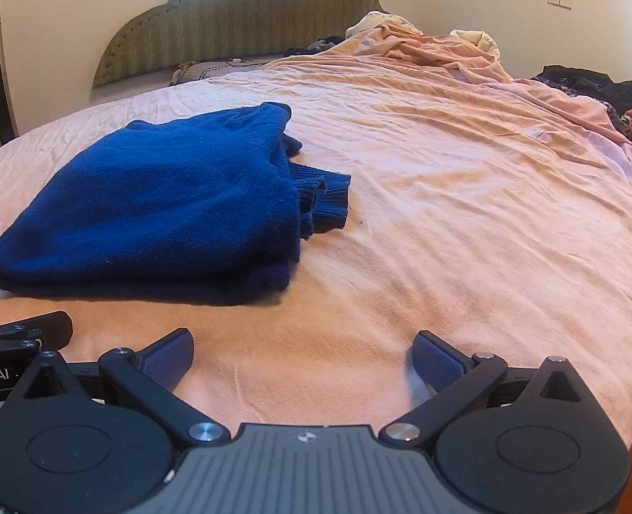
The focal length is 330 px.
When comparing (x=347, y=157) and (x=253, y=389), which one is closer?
(x=253, y=389)

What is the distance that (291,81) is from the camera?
0.613 meters

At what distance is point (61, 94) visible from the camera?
101.5 cm

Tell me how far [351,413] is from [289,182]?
0.116 m

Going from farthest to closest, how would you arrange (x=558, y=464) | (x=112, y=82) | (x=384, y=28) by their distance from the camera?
(x=112, y=82)
(x=384, y=28)
(x=558, y=464)

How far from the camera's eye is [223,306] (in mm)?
157

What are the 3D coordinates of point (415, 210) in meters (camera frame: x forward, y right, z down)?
(0.233, 0.072, -0.033)

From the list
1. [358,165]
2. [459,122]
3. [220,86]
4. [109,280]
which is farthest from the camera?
[220,86]

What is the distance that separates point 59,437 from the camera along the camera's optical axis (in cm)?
4.2

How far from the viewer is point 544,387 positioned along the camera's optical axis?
0.219ft

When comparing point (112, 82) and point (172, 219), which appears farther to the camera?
point (112, 82)

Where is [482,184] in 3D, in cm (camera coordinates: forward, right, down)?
(27.3, 15.2, -6.6)

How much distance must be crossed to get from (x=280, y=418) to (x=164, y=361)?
4.7 cm

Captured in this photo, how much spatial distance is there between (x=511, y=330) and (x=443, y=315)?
0.128ft

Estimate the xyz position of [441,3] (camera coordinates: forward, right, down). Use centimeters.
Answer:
(179.1, 93.2, -183.7)

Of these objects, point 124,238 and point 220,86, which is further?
point 220,86

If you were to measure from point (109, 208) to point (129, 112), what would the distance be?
16.80 inches

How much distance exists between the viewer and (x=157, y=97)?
55.6 centimetres

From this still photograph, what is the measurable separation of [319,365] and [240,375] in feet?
0.107

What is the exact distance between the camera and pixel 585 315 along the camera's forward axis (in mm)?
152

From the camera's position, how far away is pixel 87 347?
5.05 inches

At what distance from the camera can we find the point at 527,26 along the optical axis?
4.676 ft

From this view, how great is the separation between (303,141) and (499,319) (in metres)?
0.263
